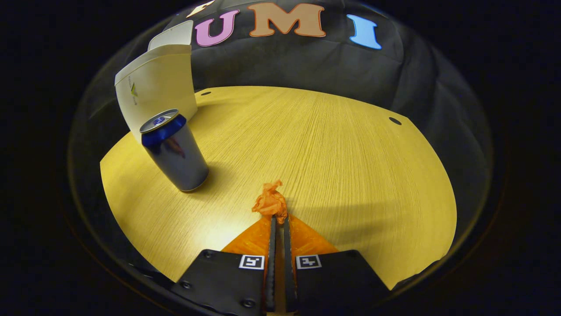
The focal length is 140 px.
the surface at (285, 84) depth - 59.4 centimeters
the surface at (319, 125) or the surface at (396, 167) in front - the surface at (396, 167)
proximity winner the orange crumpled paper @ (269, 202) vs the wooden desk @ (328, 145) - the orange crumpled paper
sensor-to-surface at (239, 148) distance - 23.5 centimeters
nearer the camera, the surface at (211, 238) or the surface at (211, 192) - the surface at (211, 238)
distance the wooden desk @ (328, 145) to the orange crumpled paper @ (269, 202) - 17.1 centimeters
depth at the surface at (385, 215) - 14.5 centimeters
